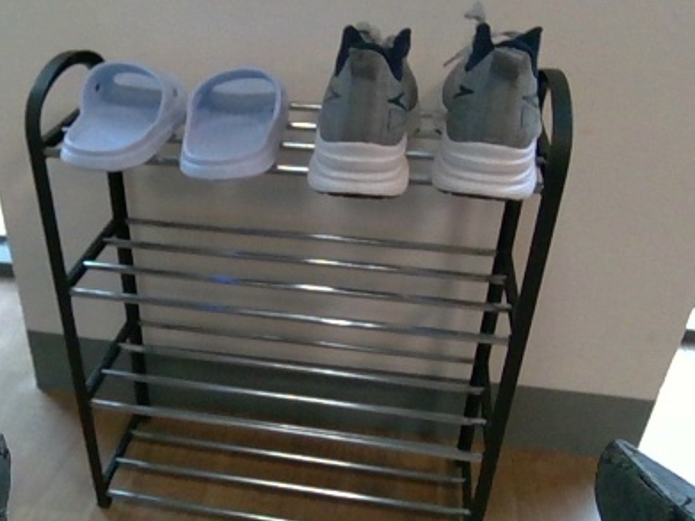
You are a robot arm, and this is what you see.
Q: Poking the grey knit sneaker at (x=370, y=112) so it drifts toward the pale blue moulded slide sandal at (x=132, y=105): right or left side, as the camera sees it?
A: right
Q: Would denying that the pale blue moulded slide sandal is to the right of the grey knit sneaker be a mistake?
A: no
